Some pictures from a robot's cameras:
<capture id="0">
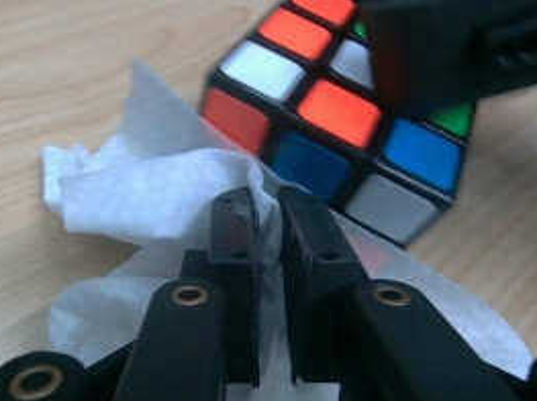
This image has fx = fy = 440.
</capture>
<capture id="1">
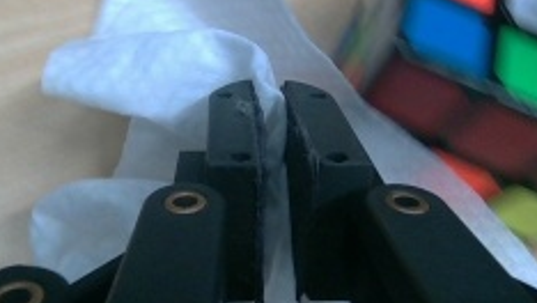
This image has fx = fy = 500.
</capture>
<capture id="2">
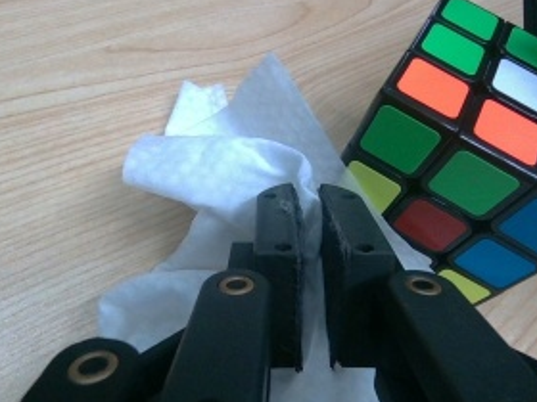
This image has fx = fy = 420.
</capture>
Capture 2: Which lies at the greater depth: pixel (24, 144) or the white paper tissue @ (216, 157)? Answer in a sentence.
Of pixel (24, 144) and the white paper tissue @ (216, 157), the camera is farther from pixel (24, 144).
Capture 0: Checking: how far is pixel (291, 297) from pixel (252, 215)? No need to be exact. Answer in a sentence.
A straight line from pixel (291, 297) to pixel (252, 215) would be 2 cm long.
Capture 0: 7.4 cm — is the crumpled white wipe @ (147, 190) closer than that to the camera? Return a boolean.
False
